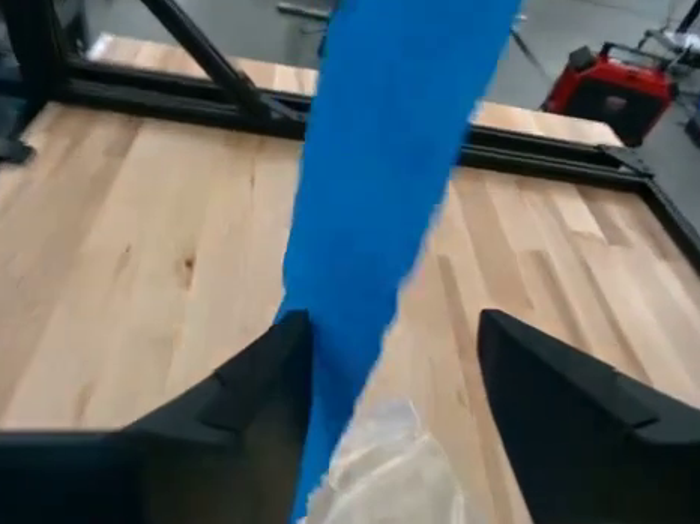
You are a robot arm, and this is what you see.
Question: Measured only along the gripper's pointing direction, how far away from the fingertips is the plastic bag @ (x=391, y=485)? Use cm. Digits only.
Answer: 14.3

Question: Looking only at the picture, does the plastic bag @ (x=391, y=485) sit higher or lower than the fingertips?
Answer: lower

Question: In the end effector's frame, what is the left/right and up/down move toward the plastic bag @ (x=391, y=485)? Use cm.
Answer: right by 1.5; down by 19.4

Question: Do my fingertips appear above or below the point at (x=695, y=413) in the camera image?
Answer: above

